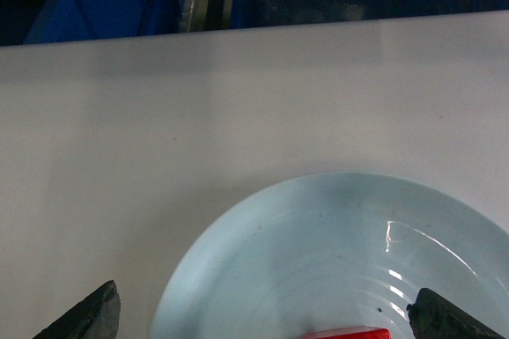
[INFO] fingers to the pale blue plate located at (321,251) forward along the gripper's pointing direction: 0.065 meters
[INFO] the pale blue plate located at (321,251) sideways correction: right 0.034 meters
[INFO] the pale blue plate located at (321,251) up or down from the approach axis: down
